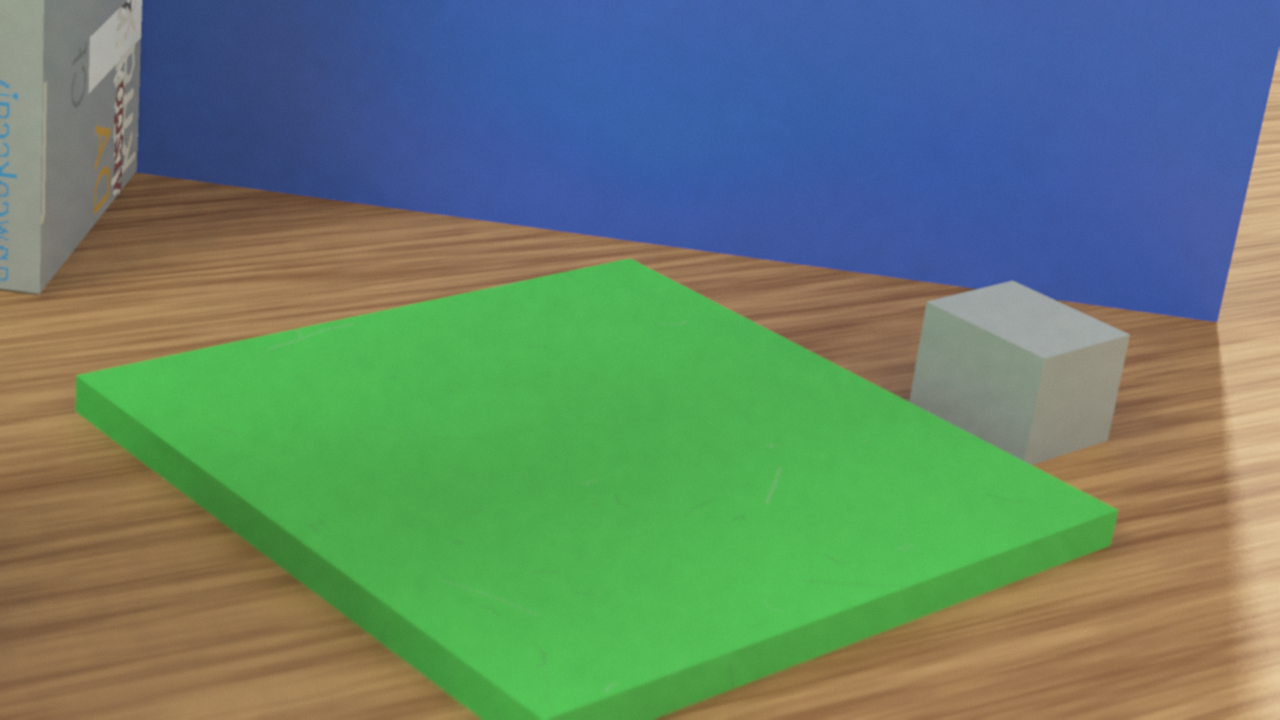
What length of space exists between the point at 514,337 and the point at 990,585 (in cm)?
8.8

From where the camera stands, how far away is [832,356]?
0.389 metres

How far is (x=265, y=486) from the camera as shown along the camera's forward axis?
31.2cm

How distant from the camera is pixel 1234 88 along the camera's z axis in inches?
16.00

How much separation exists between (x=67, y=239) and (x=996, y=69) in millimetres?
159

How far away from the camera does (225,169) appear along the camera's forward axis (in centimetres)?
42.9

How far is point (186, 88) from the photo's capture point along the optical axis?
42.3cm

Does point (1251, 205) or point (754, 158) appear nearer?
point (754, 158)

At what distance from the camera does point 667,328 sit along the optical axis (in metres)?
0.377

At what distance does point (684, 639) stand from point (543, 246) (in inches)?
5.69

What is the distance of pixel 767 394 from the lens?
0.358 m

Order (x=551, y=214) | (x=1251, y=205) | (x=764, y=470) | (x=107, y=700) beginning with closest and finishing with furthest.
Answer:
(x=107, y=700)
(x=764, y=470)
(x=551, y=214)
(x=1251, y=205)

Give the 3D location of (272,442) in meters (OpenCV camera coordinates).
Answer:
(-0.050, 0.011, 0.324)

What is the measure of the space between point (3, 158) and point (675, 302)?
10.8cm

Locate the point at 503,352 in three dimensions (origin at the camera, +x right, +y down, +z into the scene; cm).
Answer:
(-2.1, -0.1, 36.1)

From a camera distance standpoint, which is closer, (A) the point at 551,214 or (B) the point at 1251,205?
(A) the point at 551,214

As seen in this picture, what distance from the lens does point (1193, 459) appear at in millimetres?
368

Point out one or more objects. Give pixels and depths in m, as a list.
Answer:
- block [1019,370]: 0.355 m
